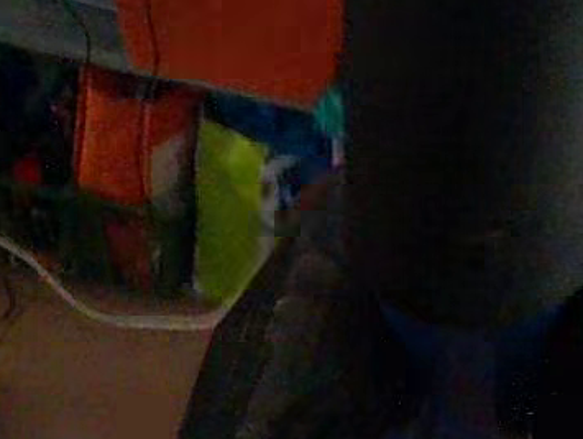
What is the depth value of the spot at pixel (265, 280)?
2.8 inches.
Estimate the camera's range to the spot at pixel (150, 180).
35.6 inches.
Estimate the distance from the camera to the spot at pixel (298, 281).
2.6 inches.
